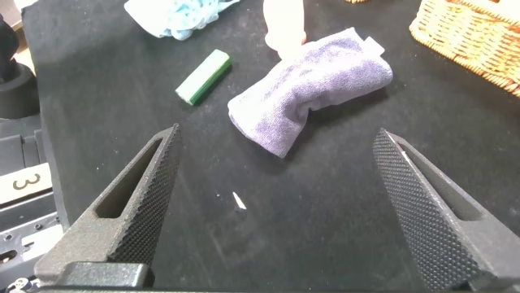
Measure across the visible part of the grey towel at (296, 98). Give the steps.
Real span: about 16.0 cm
Edges: (245, 135), (367, 50)
Span in pixels = sqrt((367 - 245)^2 + (135 - 50)^2) = 149 px
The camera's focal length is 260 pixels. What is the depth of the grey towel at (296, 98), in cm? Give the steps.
Distance from the camera = focal length * real span / span in pixels = 260 * 16.0 / 149 = 27.9 cm
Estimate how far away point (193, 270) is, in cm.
25.8
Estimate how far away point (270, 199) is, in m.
0.27
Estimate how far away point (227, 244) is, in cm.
26.0
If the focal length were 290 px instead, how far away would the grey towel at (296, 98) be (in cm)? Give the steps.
Distance from the camera = focal length * real span / span in pixels = 290 * 16.0 / 149 = 31.1 cm
